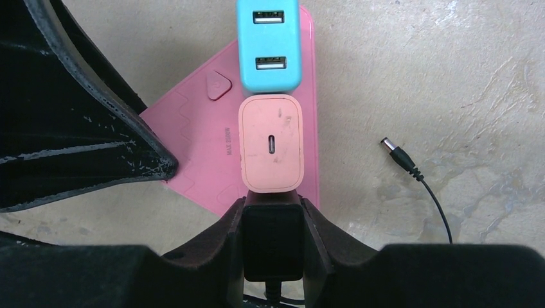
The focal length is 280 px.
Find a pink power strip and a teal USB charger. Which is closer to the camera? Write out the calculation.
Pink power strip: at (191, 118), depth ≈ 15.6 cm
Teal USB charger: at (267, 17), depth ≈ 11.1 cm
Depths: 11.1 < 15.6
Closer to the camera: teal USB charger
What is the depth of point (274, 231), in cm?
11.8
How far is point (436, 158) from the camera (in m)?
0.185
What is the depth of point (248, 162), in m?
0.121
